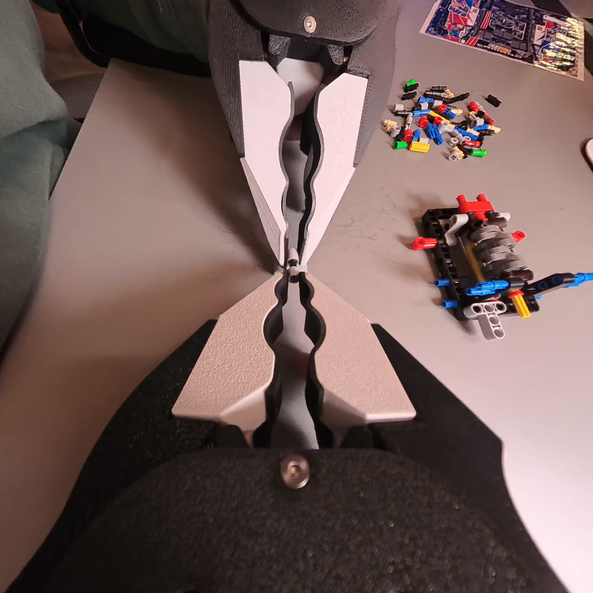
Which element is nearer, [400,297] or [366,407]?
[366,407]

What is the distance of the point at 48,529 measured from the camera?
0.385 ft

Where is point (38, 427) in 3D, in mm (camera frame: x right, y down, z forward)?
(-138, 70, 133)

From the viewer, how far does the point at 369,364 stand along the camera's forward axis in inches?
3.05

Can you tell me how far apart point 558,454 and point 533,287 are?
9.7 centimetres

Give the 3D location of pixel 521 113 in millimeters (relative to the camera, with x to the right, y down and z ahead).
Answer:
(241, -196, 266)

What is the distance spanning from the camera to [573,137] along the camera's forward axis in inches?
10.06

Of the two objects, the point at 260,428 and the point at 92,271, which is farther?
the point at 92,271

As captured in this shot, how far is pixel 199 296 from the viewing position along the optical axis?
167 millimetres

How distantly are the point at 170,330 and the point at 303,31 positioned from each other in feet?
0.559

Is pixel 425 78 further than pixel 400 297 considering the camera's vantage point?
Yes

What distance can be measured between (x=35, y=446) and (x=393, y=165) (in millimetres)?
313

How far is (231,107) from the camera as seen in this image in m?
0.122

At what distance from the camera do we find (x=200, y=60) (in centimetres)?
24.8

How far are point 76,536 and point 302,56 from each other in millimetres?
194

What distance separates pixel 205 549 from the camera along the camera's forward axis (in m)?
0.040

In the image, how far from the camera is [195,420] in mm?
62

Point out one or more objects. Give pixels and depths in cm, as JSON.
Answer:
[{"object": "grey table", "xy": [154, 199], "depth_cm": 19.6}, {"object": "printed instruction sheet", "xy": [503, 35], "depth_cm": 33.0}, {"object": "half-built lego model", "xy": [481, 266], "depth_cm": 17.6}]
